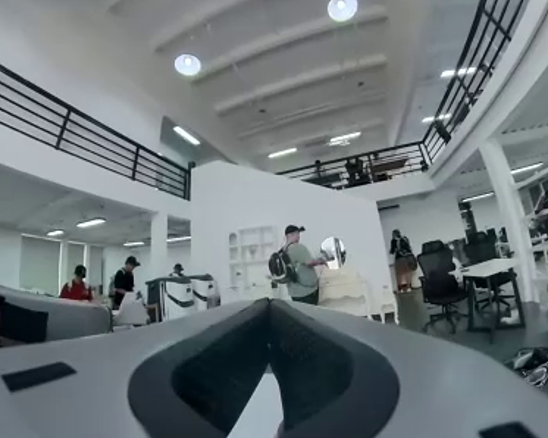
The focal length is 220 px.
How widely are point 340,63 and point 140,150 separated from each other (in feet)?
17.75

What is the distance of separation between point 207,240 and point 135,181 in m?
1.80

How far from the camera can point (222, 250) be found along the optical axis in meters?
4.29

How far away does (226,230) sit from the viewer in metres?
4.36

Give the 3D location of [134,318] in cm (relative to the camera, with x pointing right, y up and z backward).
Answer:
(-160.0, -118.1, -225.3)

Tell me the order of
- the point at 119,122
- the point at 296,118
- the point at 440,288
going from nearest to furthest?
the point at 440,288, the point at 119,122, the point at 296,118

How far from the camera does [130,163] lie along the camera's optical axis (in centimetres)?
370.8

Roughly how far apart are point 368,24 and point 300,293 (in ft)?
19.21

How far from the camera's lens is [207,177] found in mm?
4784

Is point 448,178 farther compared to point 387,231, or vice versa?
point 387,231

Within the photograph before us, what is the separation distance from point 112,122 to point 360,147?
328.19 inches

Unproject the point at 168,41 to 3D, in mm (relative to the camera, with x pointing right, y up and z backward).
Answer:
(-2373, 3860, -3720)

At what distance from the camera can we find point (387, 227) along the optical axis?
17.425ft

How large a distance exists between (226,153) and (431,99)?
7.09 m

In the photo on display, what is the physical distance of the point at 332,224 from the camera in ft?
12.32

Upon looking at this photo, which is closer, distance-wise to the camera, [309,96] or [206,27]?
[206,27]

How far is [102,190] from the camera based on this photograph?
2861 mm

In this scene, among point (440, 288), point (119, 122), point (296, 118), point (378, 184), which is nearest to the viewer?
point (440, 288)

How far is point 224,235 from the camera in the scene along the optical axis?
4.35 meters

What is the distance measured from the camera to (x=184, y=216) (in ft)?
15.03

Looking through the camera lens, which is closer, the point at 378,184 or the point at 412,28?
the point at 412,28

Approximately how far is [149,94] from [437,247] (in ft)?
19.95

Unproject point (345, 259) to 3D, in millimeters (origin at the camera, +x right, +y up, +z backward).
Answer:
(1187, -682, -3586)
